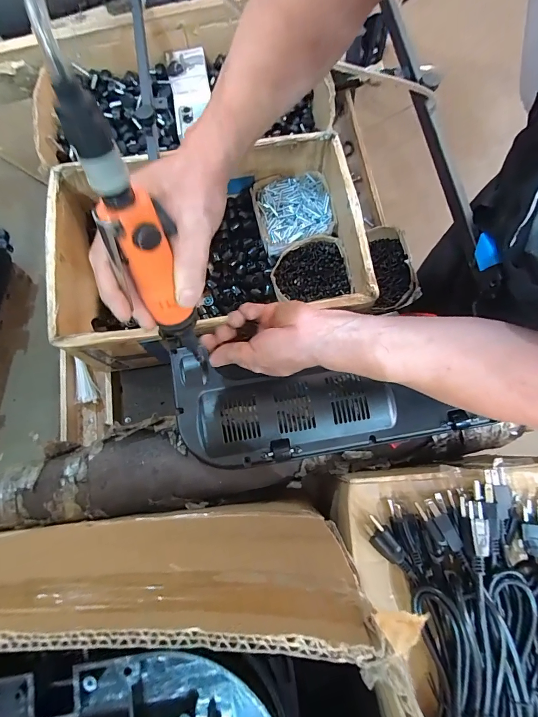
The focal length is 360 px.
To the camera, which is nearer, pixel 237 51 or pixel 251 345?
pixel 237 51

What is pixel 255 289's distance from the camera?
714 mm

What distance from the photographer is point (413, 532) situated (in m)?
0.392

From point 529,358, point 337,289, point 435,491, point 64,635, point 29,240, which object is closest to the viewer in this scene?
point 64,635

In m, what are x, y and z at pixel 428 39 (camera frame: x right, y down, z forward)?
(0.620, -1.240, 1.387)

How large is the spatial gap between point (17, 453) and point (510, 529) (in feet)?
5.097

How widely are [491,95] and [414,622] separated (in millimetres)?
2220

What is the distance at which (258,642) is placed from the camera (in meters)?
0.138

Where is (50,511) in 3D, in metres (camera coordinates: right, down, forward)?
(-0.288, 0.202, 0.470)

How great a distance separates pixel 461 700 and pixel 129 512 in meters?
0.423

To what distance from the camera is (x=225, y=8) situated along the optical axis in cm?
74.2

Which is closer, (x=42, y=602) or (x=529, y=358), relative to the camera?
(x=42, y=602)

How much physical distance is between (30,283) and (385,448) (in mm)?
1587

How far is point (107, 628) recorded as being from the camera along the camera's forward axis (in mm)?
142

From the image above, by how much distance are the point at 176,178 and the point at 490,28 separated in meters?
1.917

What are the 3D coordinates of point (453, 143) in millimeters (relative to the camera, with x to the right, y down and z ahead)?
(916, -1070, 1772)

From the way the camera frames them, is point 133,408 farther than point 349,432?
Yes

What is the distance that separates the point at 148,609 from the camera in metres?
0.160

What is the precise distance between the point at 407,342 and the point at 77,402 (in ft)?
2.120

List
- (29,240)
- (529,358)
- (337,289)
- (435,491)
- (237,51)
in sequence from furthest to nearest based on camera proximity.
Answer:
(29,240)
(337,289)
(435,491)
(529,358)
(237,51)

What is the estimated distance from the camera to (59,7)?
0.783m

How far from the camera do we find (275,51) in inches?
11.96

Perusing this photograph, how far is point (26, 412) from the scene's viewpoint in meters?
1.399
